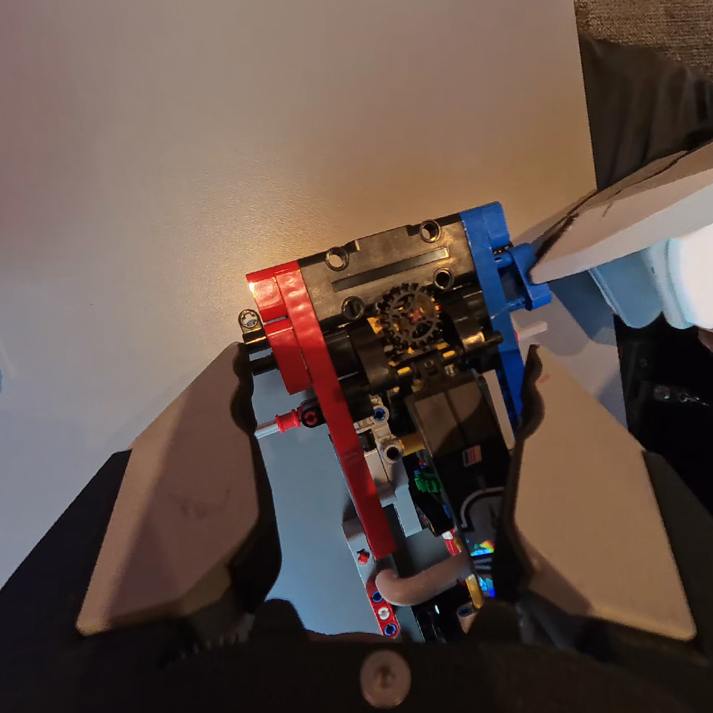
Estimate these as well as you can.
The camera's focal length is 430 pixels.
- what depth is the spot at [534, 179] at
(in inches) Roughly is fine.
- 8 inches.
- what depth is the lego model @ [392, 368] at
(in inches) Roughly is fine.
- 5 inches.
- what depth is the spot at [324, 19] at
(in inches) Roughly is fine.
- 7 inches.
- what depth is the table @ [211, 94] at
(in inches) Roughly is fine.
- 7 inches.
- what depth is the spot at [2, 251] at
(in inches) Roughly is fine.
- 7 inches.
